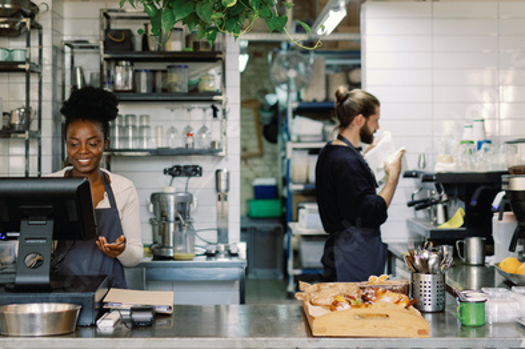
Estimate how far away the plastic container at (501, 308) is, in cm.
249.4
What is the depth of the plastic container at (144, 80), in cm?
562.5
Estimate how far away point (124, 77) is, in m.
5.590
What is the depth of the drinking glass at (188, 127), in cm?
575.4
